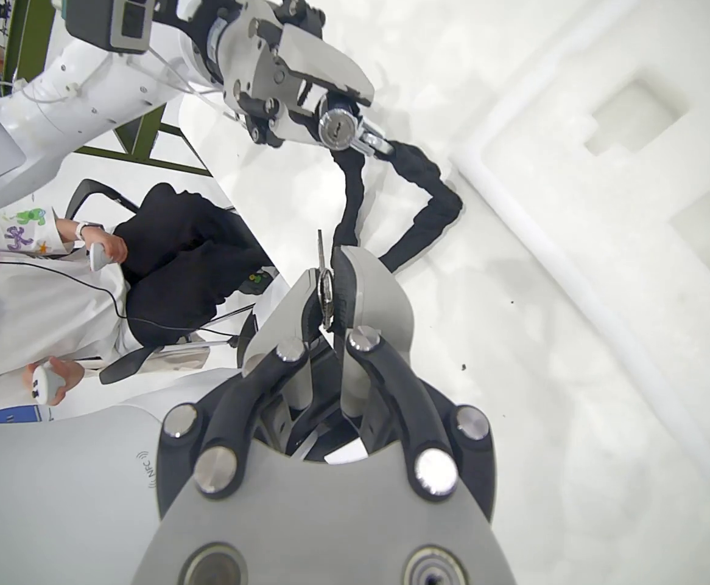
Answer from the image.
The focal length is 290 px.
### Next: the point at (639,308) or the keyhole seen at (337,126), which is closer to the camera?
the keyhole seen at (337,126)

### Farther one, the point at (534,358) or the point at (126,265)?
the point at (126,265)

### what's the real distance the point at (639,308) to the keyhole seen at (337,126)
~23.1 cm

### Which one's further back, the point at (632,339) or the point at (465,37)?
the point at (465,37)

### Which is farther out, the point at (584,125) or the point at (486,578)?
the point at (584,125)

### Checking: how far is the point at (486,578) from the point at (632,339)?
~22.6 cm

